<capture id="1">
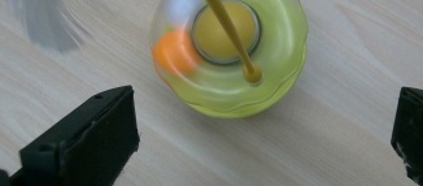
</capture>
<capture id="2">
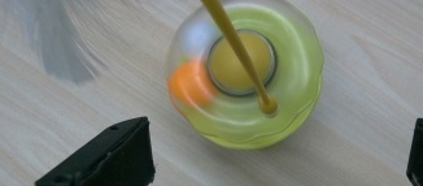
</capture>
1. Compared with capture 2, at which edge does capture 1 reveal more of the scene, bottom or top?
bottom
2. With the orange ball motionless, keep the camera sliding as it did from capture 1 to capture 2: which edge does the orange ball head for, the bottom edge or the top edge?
the bottom edge
